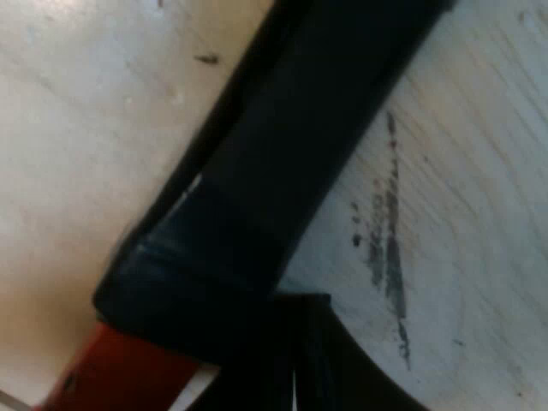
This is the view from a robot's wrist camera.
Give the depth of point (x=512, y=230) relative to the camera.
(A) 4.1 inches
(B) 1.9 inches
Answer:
(A)
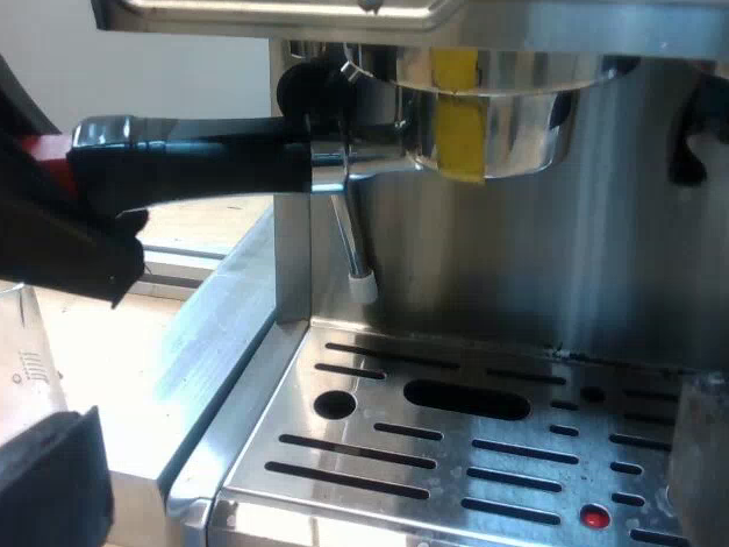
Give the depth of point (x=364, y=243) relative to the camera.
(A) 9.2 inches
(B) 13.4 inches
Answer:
(B)
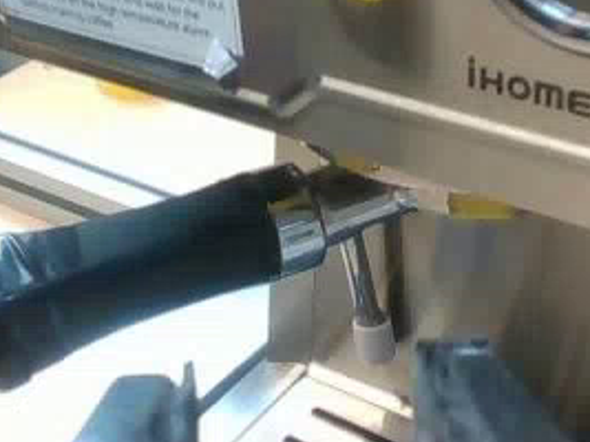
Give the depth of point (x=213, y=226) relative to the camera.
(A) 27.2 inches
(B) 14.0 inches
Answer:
(B)
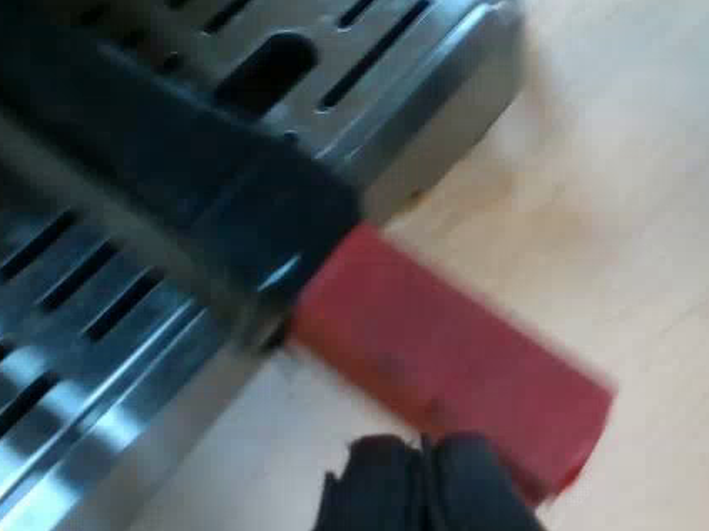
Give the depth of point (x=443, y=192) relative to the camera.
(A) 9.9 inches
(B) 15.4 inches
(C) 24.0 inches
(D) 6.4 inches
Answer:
(B)
